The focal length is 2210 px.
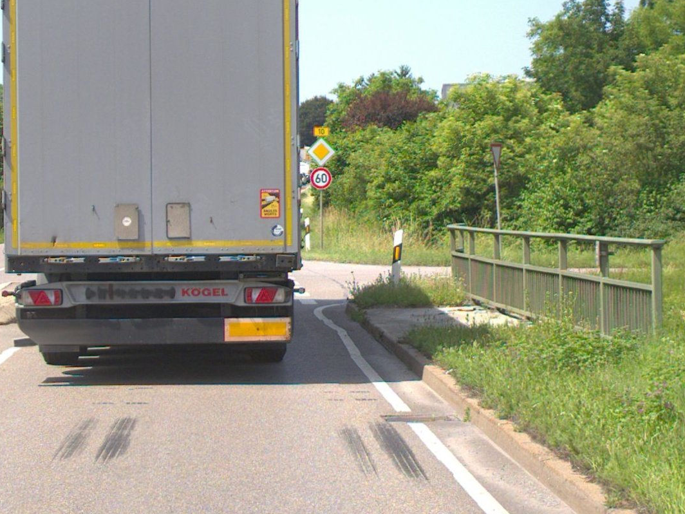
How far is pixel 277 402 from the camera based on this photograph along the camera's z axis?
17.3m

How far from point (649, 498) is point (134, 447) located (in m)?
4.61

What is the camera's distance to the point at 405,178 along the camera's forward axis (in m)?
73.1

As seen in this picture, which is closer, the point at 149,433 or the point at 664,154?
the point at 149,433

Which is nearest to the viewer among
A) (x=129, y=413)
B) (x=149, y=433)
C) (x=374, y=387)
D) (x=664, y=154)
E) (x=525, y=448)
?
(x=525, y=448)

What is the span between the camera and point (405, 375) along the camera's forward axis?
65.2 feet

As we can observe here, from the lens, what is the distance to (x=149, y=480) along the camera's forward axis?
1259 cm

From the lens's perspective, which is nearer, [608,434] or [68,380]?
[608,434]

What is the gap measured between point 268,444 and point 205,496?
258 cm

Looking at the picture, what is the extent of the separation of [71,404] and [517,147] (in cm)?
3655

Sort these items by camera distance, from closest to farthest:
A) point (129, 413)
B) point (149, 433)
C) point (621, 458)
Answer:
point (621, 458) < point (149, 433) < point (129, 413)

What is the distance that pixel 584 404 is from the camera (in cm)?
1412

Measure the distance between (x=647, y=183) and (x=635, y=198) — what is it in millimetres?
2198

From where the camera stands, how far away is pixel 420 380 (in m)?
19.2

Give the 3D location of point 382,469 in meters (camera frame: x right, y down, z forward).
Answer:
(0.24, 1.26, 13.27)

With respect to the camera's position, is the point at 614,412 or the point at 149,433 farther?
the point at 149,433

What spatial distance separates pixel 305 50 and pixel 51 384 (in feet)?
11.7

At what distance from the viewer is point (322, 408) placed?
1689 centimetres

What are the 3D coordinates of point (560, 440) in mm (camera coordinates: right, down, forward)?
(1306, 1096, 13292)

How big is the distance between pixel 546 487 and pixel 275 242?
251 inches

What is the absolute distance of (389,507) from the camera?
11.6 metres

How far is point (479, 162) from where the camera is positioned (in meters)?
63.6

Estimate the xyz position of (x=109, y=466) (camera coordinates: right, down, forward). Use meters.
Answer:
(-1.40, 1.25, 13.23)
